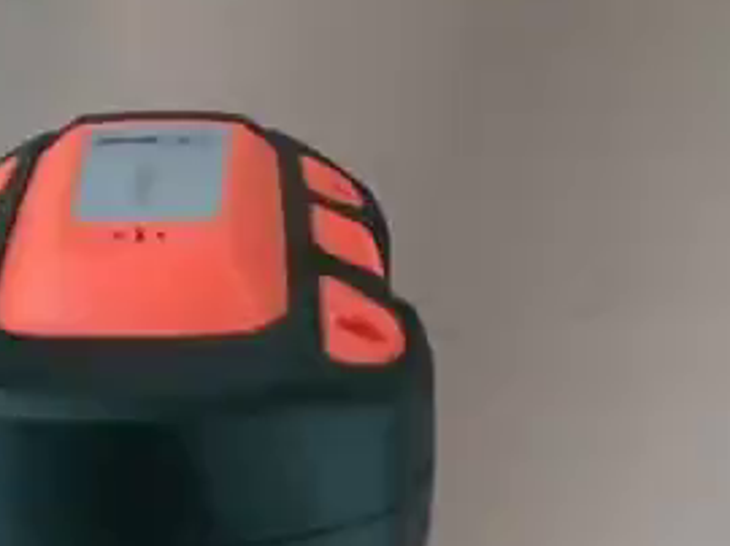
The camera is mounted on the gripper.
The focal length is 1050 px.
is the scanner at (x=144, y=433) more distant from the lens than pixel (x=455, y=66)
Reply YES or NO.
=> NO
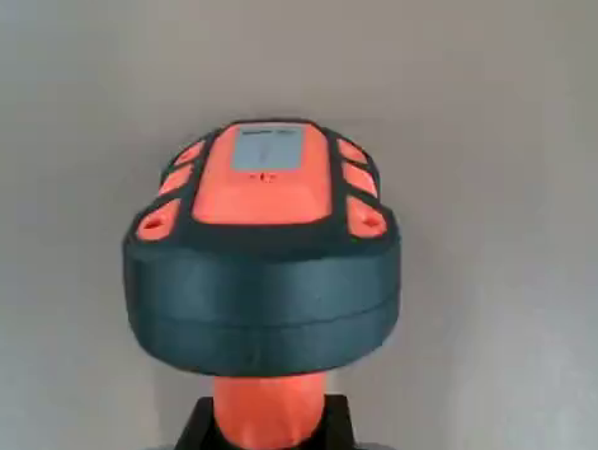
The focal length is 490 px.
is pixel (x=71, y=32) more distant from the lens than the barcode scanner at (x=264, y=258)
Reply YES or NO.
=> YES
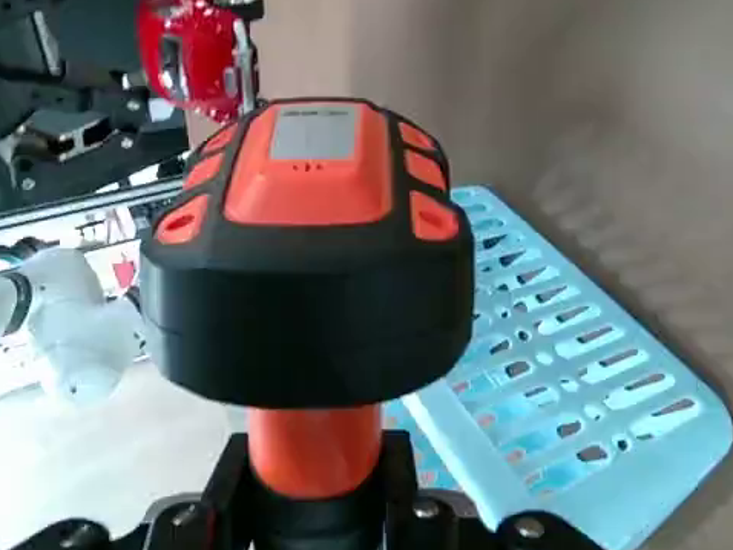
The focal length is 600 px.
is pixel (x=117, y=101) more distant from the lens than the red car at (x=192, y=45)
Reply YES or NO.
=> YES
